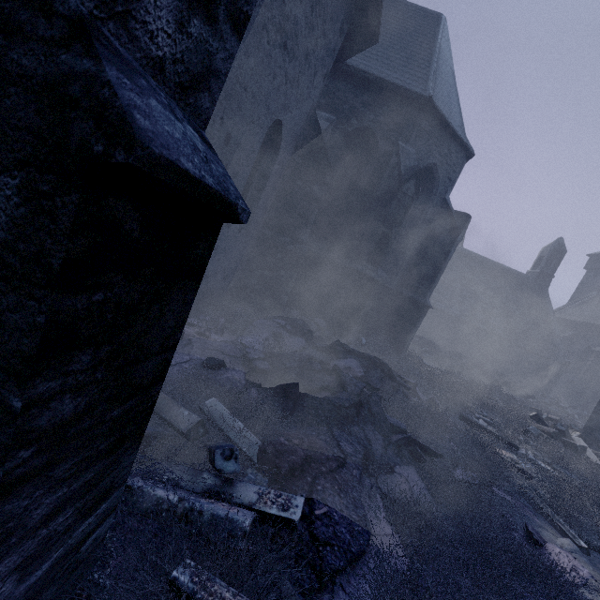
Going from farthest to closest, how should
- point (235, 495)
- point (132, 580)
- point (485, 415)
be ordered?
point (485, 415) → point (235, 495) → point (132, 580)

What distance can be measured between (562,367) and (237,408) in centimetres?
2670

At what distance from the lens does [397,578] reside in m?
2.05

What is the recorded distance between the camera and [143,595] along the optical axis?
1.38 m

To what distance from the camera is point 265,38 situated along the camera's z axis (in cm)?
398

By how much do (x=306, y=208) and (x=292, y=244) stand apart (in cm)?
90

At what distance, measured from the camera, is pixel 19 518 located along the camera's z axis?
2.78ft

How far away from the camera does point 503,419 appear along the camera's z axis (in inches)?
342

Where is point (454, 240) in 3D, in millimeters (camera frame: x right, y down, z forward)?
(5084, -1963, 9891)

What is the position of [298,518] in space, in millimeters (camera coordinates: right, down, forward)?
(-9, 1429, 1958)

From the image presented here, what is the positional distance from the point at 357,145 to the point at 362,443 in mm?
8924

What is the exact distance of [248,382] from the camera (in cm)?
329

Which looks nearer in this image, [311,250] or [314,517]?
[314,517]

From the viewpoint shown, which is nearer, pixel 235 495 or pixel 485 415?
pixel 235 495

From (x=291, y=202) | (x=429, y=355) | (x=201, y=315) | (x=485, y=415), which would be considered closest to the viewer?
(x=201, y=315)

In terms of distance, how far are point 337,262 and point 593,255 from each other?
38.6 metres

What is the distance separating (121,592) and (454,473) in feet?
12.4

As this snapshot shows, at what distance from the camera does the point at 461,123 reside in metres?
10.3

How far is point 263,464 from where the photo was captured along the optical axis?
245 cm

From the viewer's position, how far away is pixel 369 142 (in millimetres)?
9266

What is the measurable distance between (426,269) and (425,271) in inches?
2.8

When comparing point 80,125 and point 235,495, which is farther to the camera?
point 235,495

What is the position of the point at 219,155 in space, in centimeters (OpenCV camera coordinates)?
(-112, -202, 418)
